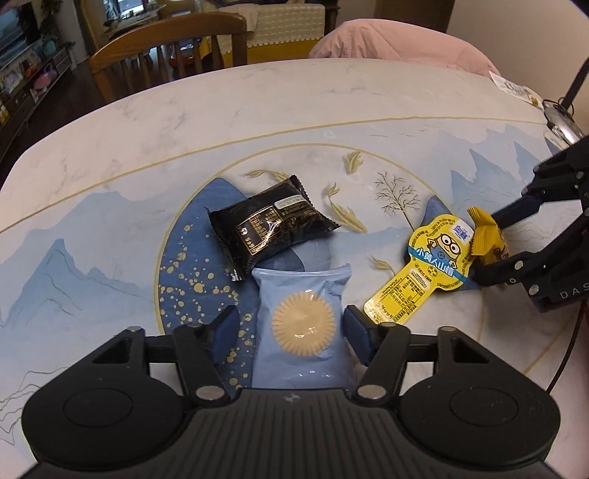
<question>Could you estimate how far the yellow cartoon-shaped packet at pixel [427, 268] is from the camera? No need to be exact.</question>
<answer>18 centimetres</answer>
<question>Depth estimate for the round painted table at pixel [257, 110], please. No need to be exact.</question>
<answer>28 centimetres</answer>
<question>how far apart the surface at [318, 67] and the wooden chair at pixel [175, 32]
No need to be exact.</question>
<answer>50 centimetres</answer>
